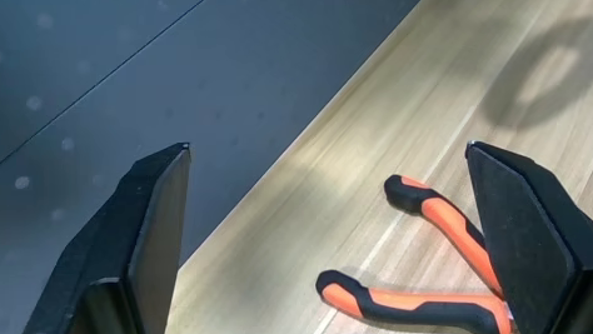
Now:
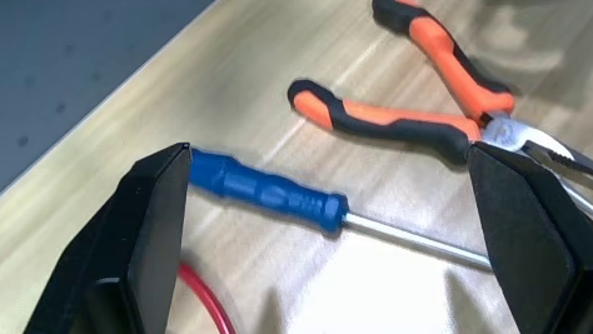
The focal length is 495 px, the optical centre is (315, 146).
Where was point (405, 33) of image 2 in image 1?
[419, 212]
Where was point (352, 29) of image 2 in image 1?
[369, 212]
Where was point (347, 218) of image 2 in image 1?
out of view
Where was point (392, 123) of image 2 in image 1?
[419, 307]
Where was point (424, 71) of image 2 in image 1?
[442, 247]
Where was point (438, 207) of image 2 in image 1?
out of view
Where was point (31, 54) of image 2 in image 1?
hidden
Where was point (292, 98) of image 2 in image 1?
[320, 290]
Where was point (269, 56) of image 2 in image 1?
[295, 248]
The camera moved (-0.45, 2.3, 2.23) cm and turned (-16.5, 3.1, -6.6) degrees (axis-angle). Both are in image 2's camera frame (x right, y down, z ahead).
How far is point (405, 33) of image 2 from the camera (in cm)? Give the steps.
Same point in image 1: (419, 212)
Lens distortion: small
With the camera's turn undone = (419, 212) rotated by (16.5, -3.1, 6.6) degrees = (391, 79)
Parallax in y = 79 - 33 = 46 px
Pixels from centre = 79 - 146 = -67 px
Depth = (focal length · move down - pixels from centre · move ahead) / parallax = (495 · 2.3 - (-67) · 2.23) / 46 = (1138.5 - (-149.41)) / 46 = 1287.91 / 46 = 28.0 cm
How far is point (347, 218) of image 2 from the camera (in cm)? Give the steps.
Same point in image 1: out of view, so can't triangulate
Estimated depth ≈ 22.8 cm
